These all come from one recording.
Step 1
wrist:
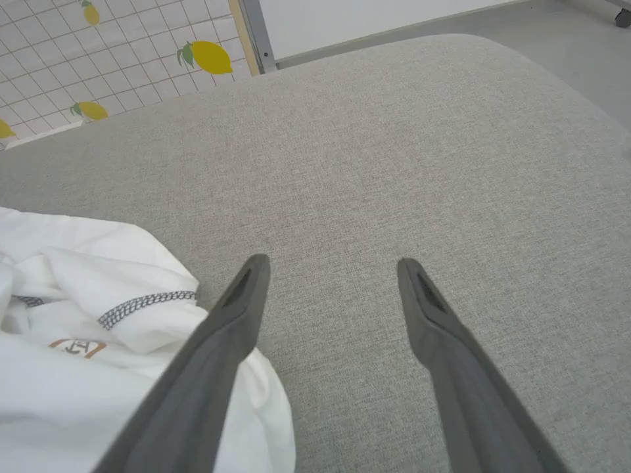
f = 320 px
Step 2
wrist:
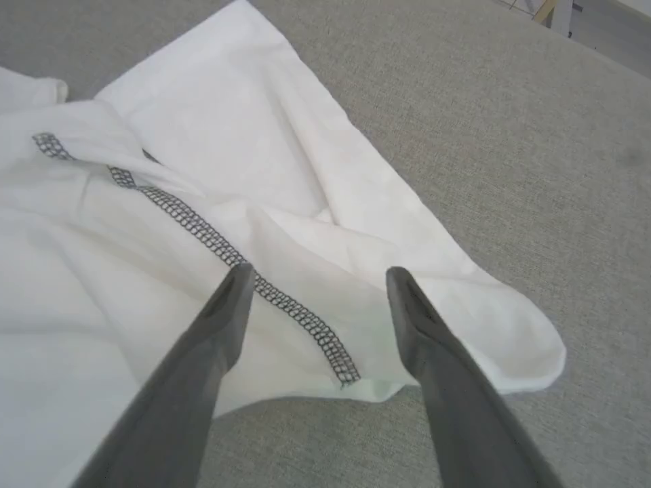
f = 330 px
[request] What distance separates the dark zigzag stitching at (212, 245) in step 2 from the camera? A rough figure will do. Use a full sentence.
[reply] The dark zigzag stitching at (212, 245) in step 2 is at a depth of 134 mm.
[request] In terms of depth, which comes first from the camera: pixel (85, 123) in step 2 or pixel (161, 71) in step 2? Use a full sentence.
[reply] Between pixel (161, 71) in step 2 and pixel (85, 123) in step 2, the nearer to the camera turns out to be pixel (85, 123) in step 2.
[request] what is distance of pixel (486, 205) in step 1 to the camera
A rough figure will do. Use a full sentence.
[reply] Pixel (486, 205) in step 1 sits 224 mm from the camera.
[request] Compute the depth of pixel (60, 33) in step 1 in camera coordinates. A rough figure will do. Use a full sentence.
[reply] Pixel (60, 33) in step 1 is at a depth of 678 mm.
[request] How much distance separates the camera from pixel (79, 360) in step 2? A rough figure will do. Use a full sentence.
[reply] From where the picture was taken, pixel (79, 360) in step 2 is about 123 mm away.
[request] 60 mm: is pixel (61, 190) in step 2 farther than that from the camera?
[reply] yes
